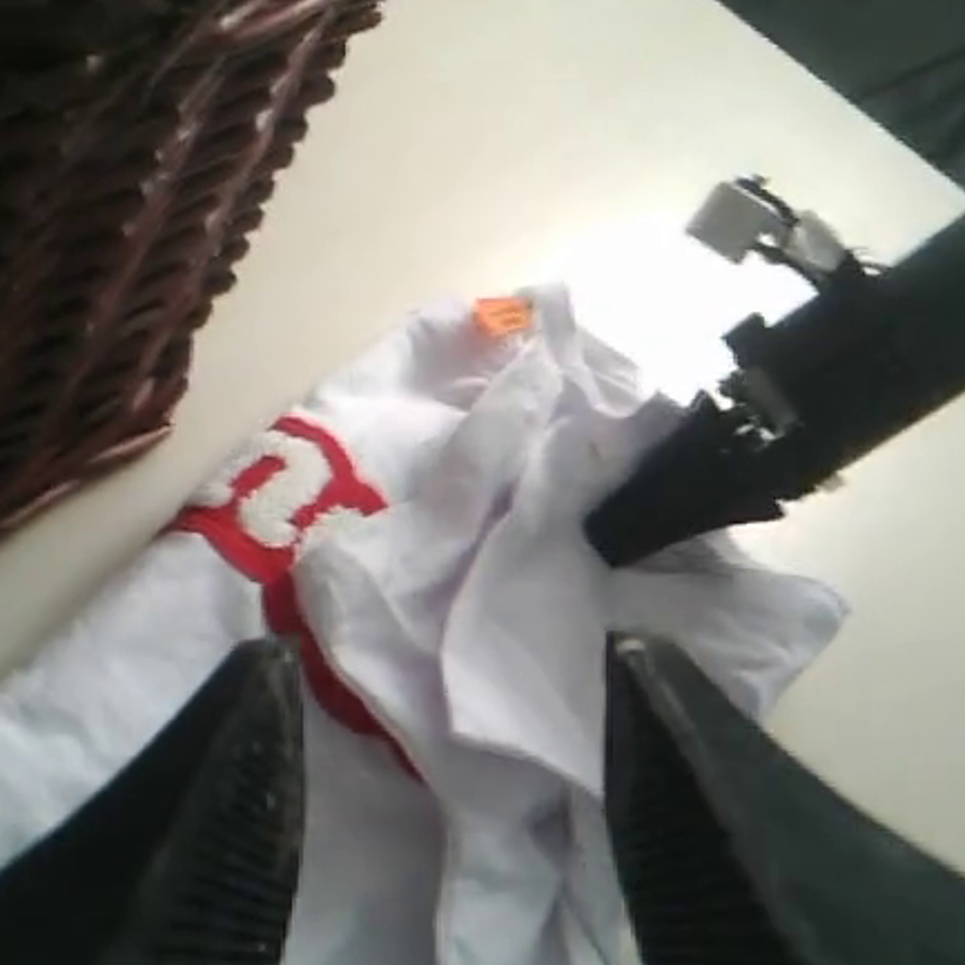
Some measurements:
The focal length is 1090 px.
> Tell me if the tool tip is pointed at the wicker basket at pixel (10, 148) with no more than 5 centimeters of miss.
No
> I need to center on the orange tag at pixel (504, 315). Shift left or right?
Right
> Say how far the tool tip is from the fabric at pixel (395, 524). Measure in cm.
About 24.7 centimeters
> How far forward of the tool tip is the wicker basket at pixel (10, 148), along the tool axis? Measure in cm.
About 10.1 centimeters
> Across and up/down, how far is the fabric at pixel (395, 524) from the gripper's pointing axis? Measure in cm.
1.6 centimeters to the left and 8.9 centimeters down
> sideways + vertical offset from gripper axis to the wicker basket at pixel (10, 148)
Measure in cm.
7.8 centimeters to the left and 4.8 centimeters up
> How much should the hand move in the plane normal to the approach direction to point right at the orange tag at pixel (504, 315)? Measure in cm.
2.6 centimeters to the right and 4.7 centimeters down
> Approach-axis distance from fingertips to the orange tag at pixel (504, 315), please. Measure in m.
About 0.341 meters
